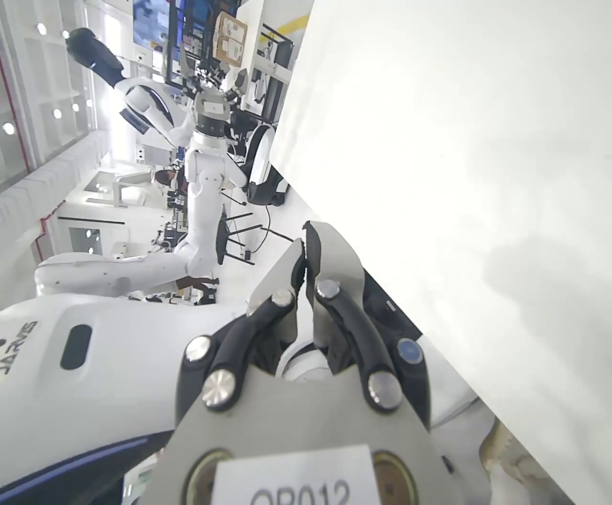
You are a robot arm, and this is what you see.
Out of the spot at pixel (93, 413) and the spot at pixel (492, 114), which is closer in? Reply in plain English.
Out of the spot at pixel (93, 413) and the spot at pixel (492, 114), closest to the camera is the spot at pixel (492, 114).
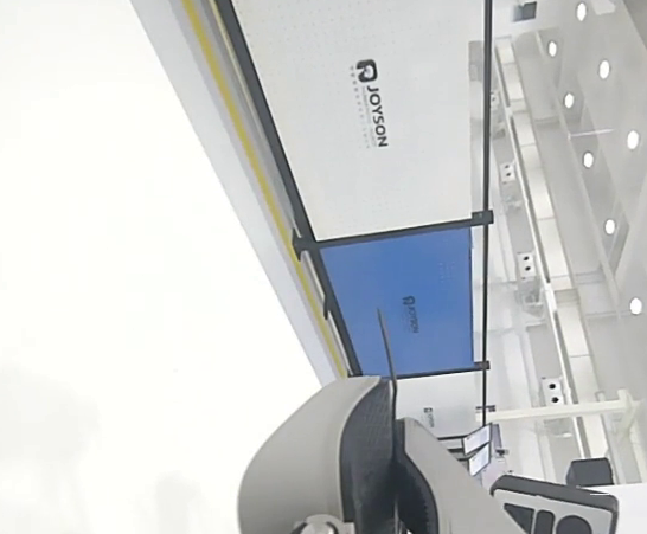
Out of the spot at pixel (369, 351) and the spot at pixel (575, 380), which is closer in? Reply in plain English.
Out of the spot at pixel (369, 351) and the spot at pixel (575, 380), closest to the camera is the spot at pixel (369, 351).
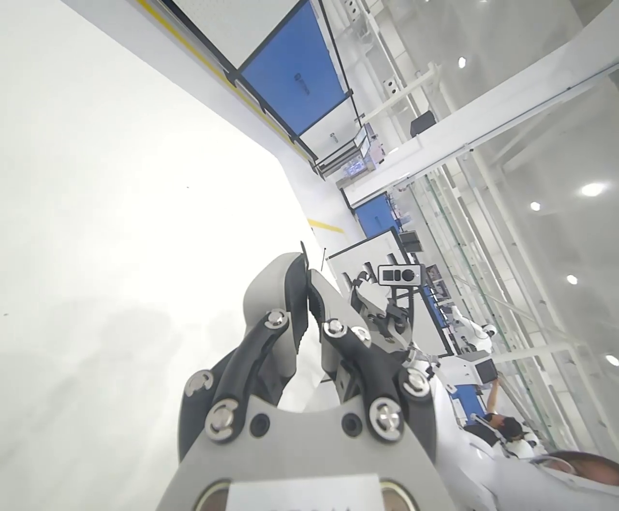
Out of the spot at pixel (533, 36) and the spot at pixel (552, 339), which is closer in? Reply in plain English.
Out of the spot at pixel (533, 36) and the spot at pixel (552, 339), closest to the camera is the spot at pixel (533, 36).
